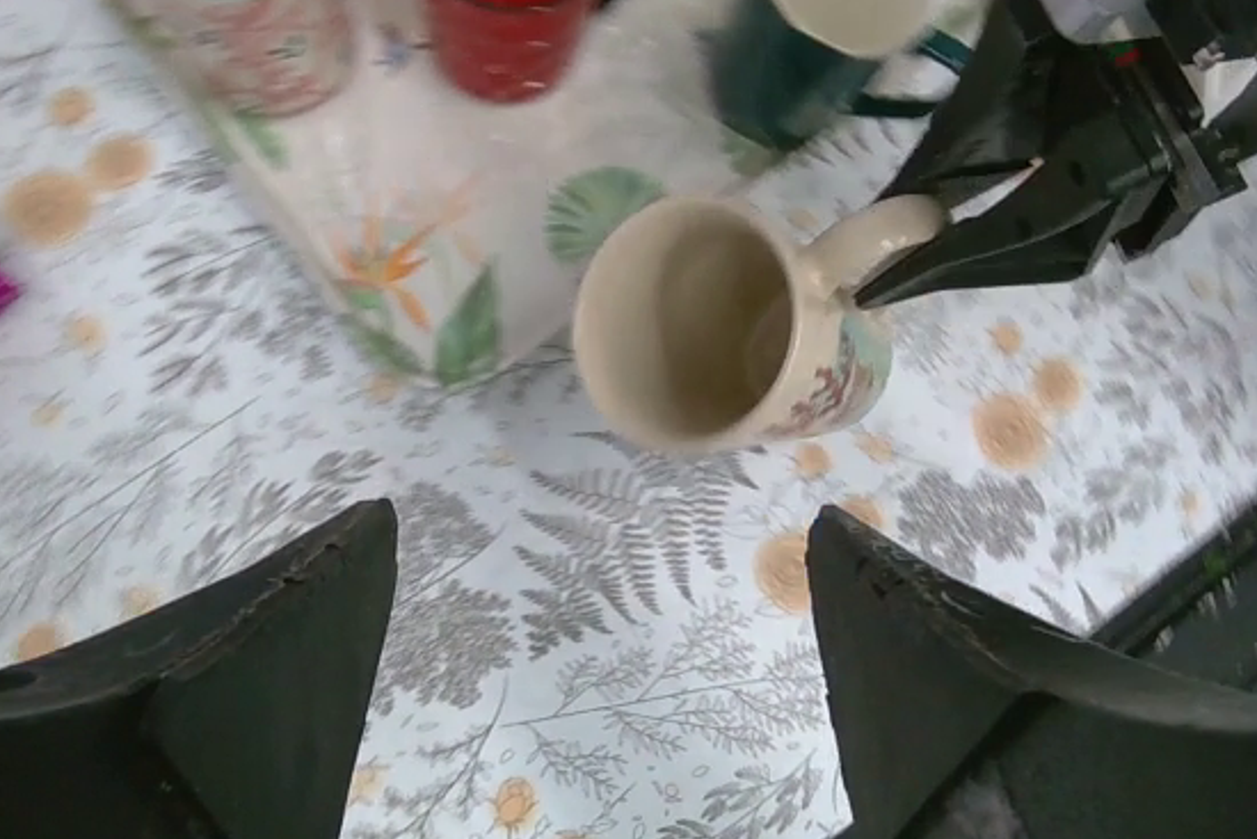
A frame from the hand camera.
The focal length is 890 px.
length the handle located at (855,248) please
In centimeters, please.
Probably 4.5 cm.
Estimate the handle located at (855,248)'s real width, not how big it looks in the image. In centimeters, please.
Looks like 1.8 cm.
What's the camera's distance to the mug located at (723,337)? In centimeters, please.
I'd say 37.6 cm.
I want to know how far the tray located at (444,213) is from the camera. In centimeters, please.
Maybe 45.7 cm.
